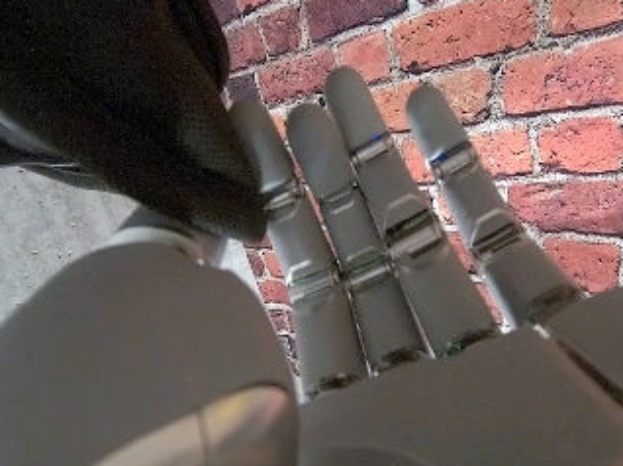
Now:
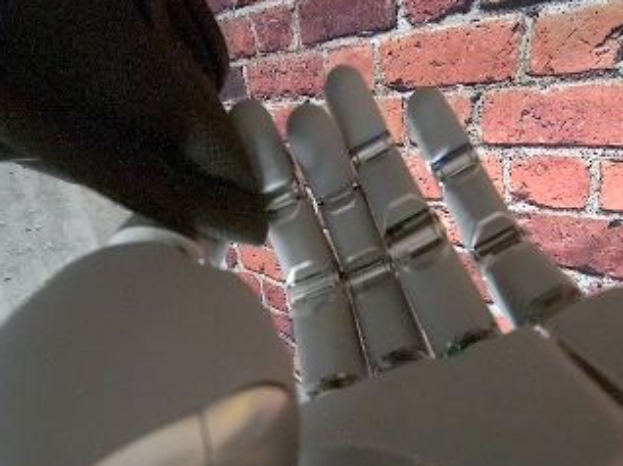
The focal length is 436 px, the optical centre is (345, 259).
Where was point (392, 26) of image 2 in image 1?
[403, 8]
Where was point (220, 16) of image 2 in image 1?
[228, 26]
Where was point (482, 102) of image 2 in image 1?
[503, 73]
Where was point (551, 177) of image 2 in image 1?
[582, 141]
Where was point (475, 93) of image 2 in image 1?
[494, 64]
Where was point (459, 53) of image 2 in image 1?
[474, 26]
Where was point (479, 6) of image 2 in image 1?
out of view
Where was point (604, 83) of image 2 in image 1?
out of view
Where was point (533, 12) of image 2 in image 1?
out of view
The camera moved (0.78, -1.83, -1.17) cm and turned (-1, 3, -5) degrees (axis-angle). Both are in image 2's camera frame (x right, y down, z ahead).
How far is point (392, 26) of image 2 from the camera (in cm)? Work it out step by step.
In image 1: (403, 8)
Lens distortion: small, but non-square pixels can throw off triangulation
Estimated depth ≈ 56.8 cm
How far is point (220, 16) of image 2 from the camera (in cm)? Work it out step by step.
In image 1: (228, 26)
Lens distortion: small, but non-square pixels can throw off triangulation
Estimated depth ≈ 77.2 cm
